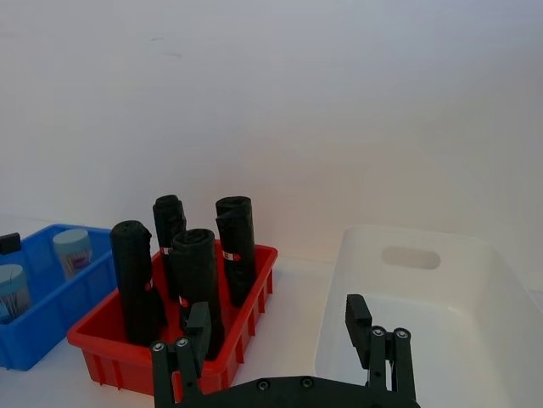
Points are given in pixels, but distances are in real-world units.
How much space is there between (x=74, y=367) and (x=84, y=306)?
9.2 cm

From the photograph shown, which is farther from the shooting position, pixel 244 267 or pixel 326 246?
pixel 326 246

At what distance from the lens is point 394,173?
1.692ft

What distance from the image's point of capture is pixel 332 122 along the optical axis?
1.684 ft

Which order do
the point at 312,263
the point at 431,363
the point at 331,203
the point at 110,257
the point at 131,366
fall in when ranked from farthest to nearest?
the point at 312,263 > the point at 331,203 > the point at 110,257 > the point at 431,363 > the point at 131,366

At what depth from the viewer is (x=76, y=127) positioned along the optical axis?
2.131 feet

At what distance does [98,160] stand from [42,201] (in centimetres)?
21.5

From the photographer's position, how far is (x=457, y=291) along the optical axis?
45.9 cm

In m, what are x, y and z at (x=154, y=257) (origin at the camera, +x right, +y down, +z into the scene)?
(-0.169, 0.078, 0.490)

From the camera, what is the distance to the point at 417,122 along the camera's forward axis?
0.479 metres

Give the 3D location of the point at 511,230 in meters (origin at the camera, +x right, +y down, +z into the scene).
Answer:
(0.363, 0.040, 0.498)

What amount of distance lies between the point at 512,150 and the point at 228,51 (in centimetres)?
43.5

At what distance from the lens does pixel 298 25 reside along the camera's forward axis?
1.556 feet

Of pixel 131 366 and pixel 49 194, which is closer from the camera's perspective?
pixel 131 366

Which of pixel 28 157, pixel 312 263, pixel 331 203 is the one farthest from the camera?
pixel 28 157

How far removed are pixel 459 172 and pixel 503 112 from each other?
0.094 meters

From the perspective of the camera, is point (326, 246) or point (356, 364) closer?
point (356, 364)

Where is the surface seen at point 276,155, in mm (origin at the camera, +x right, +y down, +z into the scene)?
(10, -81, 559)

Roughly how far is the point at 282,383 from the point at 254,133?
1.583 ft

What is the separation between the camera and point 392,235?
0.474 meters

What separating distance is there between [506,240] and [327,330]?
352 millimetres

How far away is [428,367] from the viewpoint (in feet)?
1.260

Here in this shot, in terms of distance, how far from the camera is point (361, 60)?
1.538ft
